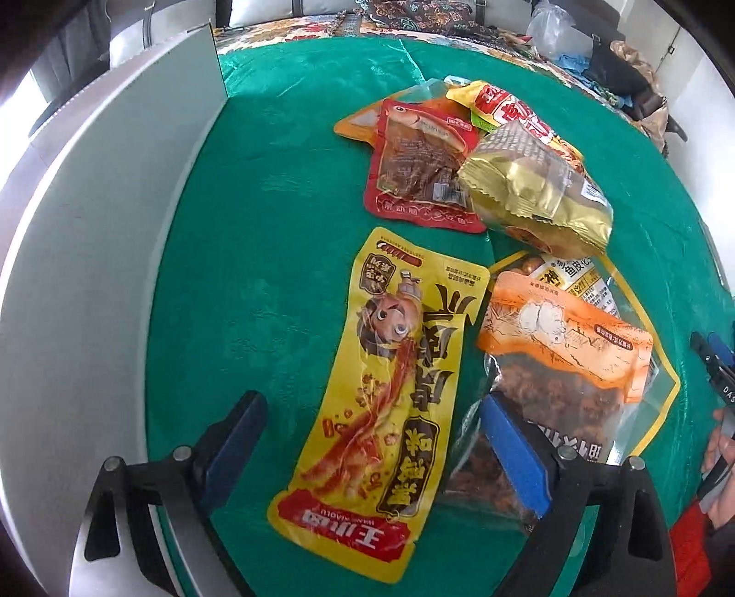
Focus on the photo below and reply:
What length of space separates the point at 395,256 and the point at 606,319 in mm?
121

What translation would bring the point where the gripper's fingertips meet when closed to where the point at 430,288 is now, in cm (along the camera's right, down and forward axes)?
(2.9, -4.8, 0.6)

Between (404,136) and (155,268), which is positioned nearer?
(155,268)

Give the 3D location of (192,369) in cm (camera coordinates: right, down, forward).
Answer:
(-9.1, 2.8, 12.2)

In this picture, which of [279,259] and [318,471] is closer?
[318,471]

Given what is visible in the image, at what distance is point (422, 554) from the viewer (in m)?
0.099

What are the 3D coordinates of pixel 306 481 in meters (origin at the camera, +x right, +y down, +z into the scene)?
(-0.027, 0.070, 0.103)

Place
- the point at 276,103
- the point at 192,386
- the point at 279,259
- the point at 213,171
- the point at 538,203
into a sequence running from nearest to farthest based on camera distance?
1. the point at 538,203
2. the point at 192,386
3. the point at 279,259
4. the point at 213,171
5. the point at 276,103

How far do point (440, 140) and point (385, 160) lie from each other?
48mm

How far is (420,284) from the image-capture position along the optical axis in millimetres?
137

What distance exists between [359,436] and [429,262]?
92mm

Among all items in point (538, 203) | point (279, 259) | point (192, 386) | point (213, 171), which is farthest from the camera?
point (213, 171)

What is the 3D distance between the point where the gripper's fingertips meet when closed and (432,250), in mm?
80

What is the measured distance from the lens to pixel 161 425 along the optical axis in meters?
0.109

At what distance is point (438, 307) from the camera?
133mm

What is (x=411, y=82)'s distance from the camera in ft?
0.732

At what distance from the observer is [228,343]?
0.128m

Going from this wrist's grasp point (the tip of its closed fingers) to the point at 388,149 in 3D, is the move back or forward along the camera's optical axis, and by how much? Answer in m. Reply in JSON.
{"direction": "forward", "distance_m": 0.029}

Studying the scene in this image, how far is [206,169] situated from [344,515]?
235mm

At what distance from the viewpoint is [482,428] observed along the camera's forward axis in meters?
0.111

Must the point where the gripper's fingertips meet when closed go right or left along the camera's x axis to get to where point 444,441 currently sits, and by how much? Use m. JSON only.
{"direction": "right", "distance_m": 0.032}

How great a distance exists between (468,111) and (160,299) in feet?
0.872

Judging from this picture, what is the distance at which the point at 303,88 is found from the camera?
208 millimetres

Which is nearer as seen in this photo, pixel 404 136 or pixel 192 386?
pixel 192 386

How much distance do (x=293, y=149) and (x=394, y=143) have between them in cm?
7.3

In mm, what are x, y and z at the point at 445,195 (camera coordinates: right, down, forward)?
(46, -73, 158)

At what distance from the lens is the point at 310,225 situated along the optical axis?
153mm
